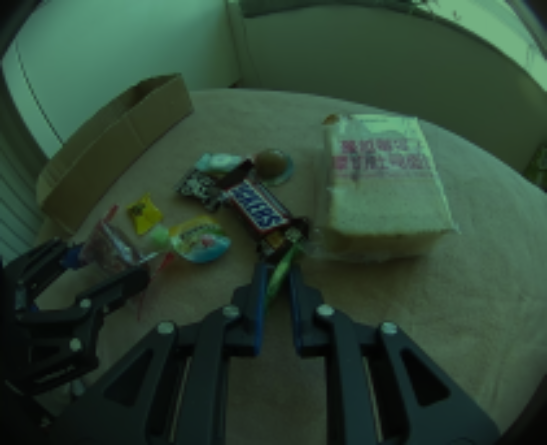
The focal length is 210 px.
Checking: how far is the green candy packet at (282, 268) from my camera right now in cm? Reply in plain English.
The green candy packet at (282, 268) sits about 11.4 cm away.
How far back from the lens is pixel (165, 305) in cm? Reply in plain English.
It's 11.9 cm away.
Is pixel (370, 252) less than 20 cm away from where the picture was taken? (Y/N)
Y
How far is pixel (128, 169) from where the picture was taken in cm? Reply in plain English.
Roughly 21.6 cm.
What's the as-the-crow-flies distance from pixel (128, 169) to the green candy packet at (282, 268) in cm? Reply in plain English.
Just about 23.3 cm.
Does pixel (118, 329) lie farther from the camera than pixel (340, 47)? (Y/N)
N
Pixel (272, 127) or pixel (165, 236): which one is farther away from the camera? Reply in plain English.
The more distant is pixel (272, 127).
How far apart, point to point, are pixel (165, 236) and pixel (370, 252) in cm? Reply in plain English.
Around 13.7 cm, point to point.
